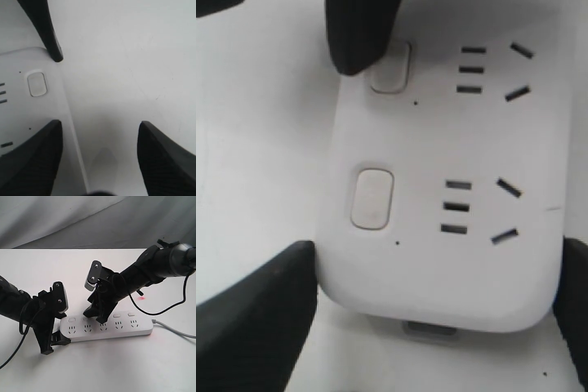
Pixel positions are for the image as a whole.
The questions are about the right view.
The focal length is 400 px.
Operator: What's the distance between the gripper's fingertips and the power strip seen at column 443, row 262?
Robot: I'd put it at 0.6 inches.
